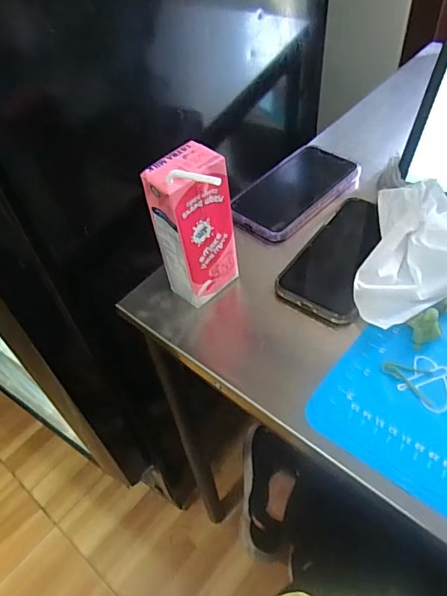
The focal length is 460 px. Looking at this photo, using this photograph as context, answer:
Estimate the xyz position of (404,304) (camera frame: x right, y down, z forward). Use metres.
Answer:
(0.153, 0.005, 0.386)

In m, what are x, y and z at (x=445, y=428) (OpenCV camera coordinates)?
(0.160, 0.094, 0.329)

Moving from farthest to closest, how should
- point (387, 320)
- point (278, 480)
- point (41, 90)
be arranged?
point (278, 480) > point (41, 90) > point (387, 320)

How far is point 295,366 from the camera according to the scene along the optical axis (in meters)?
0.500

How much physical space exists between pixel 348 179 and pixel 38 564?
97.6cm

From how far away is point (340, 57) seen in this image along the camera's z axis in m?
0.823

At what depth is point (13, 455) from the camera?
43.58 inches

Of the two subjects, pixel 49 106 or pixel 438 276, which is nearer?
pixel 438 276

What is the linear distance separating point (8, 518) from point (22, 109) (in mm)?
905

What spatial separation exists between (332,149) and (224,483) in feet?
2.459

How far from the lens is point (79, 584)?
93.0 centimetres

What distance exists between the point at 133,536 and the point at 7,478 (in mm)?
349

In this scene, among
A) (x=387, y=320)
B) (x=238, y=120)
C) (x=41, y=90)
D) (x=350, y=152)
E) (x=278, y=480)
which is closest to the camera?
(x=387, y=320)

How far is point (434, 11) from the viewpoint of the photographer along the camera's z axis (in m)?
0.719

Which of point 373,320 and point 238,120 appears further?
point 238,120

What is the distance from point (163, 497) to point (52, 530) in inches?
10.05

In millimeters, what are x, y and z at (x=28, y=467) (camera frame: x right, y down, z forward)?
(-465, 404, 1095)

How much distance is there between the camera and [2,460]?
110.4 cm

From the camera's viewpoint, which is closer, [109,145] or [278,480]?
[109,145]

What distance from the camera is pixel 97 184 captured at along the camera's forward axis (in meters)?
0.617

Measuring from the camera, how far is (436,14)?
2.364 ft

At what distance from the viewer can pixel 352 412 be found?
343 mm

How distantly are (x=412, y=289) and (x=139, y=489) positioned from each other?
0.830 m
